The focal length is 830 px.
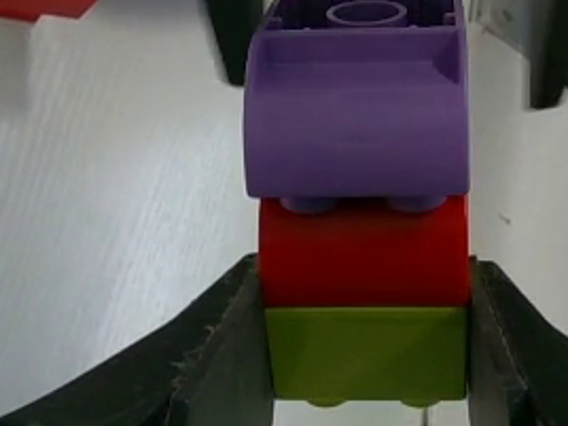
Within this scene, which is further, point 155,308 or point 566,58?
point 155,308

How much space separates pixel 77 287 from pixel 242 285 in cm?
20.5

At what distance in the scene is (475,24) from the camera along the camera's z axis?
1.658ft

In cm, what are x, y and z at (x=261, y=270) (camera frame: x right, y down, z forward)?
(-0.3, 0.9, 12.9)

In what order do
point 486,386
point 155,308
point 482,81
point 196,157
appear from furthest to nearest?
point 482,81
point 196,157
point 155,308
point 486,386

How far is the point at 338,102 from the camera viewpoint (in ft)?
0.380

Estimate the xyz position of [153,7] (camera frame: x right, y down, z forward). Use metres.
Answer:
(-0.057, -0.091, 0.374)

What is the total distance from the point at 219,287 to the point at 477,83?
15.26 inches

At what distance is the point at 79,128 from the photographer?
341 millimetres

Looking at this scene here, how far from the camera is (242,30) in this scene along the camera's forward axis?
140 millimetres

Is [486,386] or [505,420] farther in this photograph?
[486,386]

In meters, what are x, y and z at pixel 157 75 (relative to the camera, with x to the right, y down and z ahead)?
(-0.053, -0.060, 0.367)

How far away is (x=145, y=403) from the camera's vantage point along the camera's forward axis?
0.286 feet

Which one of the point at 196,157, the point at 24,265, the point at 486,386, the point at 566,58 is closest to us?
the point at 486,386

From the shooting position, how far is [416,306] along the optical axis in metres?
0.127

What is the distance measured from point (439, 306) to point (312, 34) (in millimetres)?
45

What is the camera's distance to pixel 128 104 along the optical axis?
1.167ft

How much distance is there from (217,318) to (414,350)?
1.35 inches

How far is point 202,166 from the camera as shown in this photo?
36.8cm

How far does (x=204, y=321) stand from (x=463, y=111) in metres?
0.045

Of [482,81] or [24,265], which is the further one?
[482,81]

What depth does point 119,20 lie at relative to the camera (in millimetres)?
363

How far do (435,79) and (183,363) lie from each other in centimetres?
5.2
